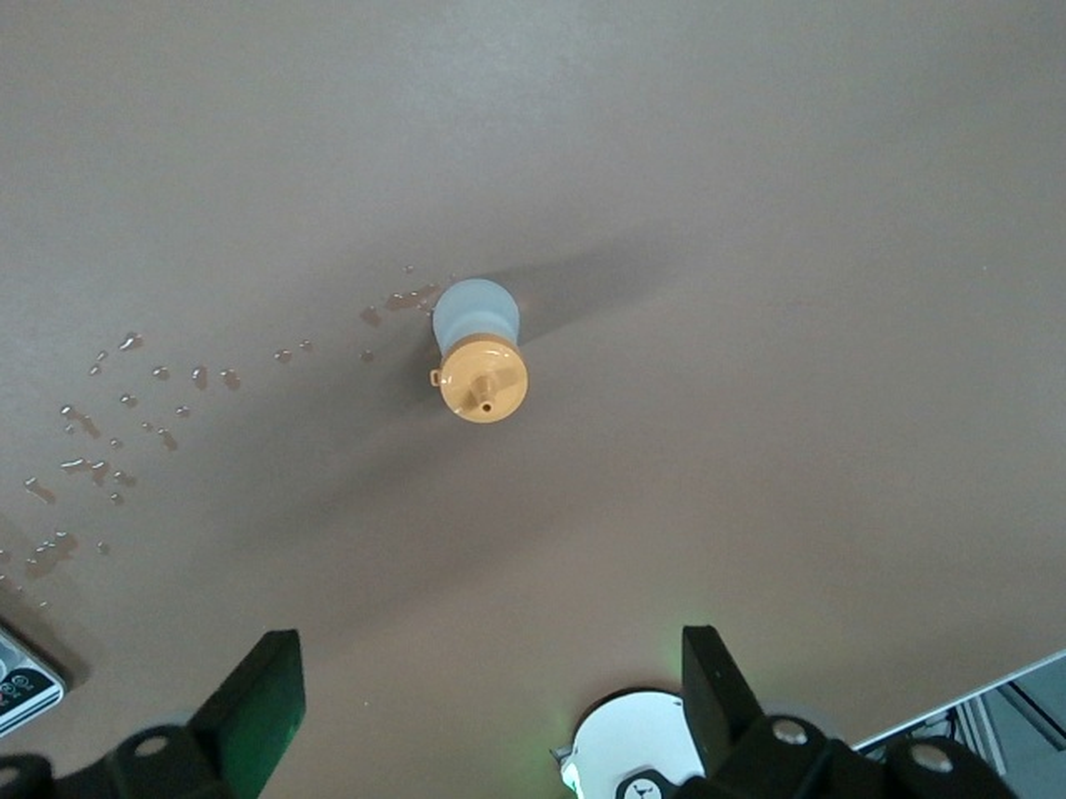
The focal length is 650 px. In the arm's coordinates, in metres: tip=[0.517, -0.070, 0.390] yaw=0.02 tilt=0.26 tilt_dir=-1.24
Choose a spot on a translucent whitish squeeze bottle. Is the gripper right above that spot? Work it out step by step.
Translucent whitish squeeze bottle: at (483, 378)
Spot straight below the gripper: (481, 360)
Gap right in the picture ≈ 0.001 m
Gap up in the picture ≈ -0.011 m
Picture right, in the arm's axes = (cos(yaw), sin(yaw)) = (cos(0.02), sin(0.02)) = (1.000, 0.020)
Picture up, in the arm's axes = (-sin(yaw), cos(yaw)) = (-0.020, 1.000)
Move = gap right × picture right + gap up × picture up = 0.001 × (1.000, 0.020) + (-0.011) × (-0.020, 1.000) = (0.001, -0.011) m
New position = tip + move = (0.517, -0.070) + (0.001, -0.011) = (0.518, -0.081) m
Length of the move = √(0.001² + (-0.011)²) = 0.011 m
Lined up (within 0.02 m)? 0.011 < 0.02, so yes
